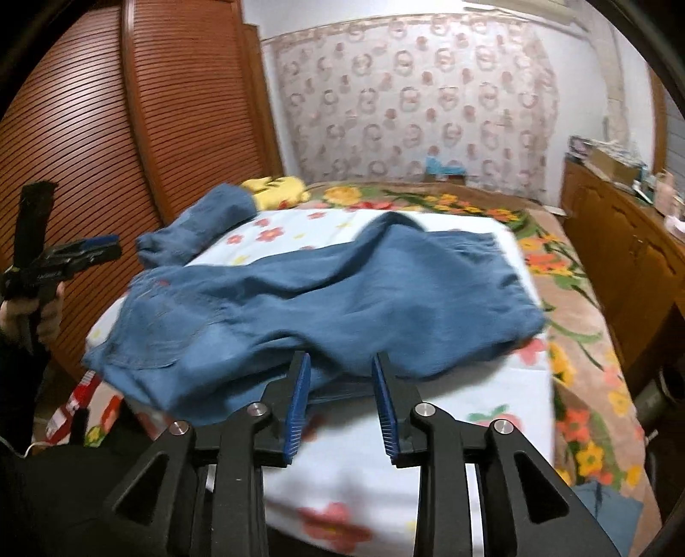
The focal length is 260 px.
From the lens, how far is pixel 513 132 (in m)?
1.395

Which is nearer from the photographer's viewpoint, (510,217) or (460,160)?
(510,217)

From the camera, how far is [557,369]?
1.419 ft

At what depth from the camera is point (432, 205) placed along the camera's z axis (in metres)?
1.196

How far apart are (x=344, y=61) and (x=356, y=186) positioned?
46.86 inches

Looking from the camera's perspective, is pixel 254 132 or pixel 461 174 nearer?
pixel 254 132

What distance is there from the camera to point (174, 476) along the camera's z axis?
2.06 inches

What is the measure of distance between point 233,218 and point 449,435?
0.599 meters

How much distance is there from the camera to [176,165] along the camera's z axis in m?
0.844

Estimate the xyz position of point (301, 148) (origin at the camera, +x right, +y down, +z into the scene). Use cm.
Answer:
(-30.2, -132.7, 216.1)

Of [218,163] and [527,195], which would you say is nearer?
[218,163]

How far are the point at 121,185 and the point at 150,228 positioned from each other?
200 millimetres

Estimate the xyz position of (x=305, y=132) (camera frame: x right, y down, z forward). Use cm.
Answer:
(-26.2, -143.2, 204.8)

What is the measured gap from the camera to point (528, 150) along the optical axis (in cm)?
141.6

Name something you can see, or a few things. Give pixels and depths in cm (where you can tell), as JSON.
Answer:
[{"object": "cluttered wooden sideboard", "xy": [621, 240]}, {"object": "flowered blanket", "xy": [578, 343]}, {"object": "louvred wooden wardrobe", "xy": [129, 129], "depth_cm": 59.4}, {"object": "white flowered sheet", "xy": [471, 407]}, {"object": "yellow plush toy", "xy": [278, 191], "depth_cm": 120.3}]

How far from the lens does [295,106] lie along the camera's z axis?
1913mm

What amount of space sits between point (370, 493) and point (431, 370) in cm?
10.0

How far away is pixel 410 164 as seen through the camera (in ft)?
6.237
